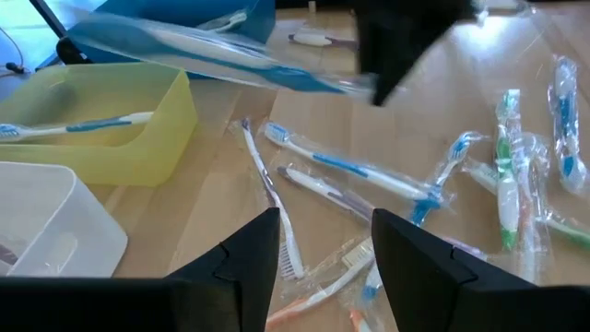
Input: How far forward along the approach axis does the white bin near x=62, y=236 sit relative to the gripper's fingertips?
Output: Approx. 6.9 cm
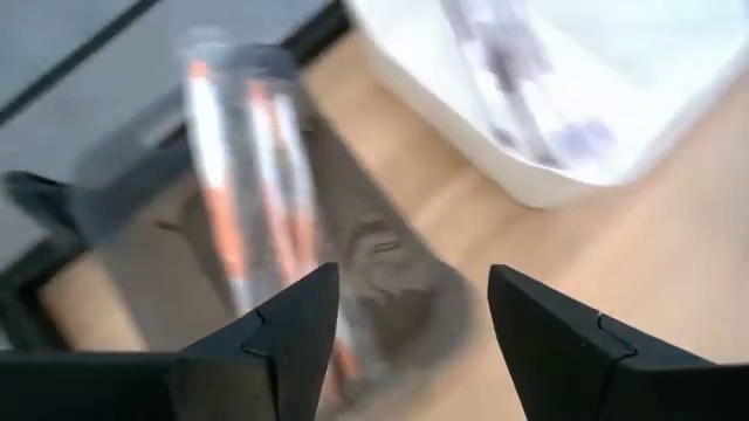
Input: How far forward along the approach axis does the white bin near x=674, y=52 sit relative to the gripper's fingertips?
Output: Approx. 17.3 cm
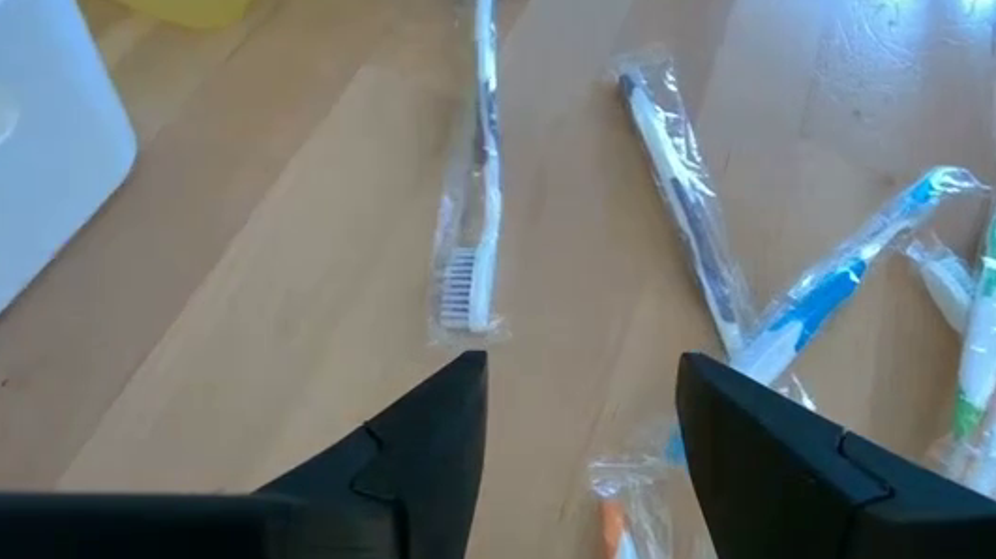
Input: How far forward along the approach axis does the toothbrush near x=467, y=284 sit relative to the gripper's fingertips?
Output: Approx. 10.1 cm
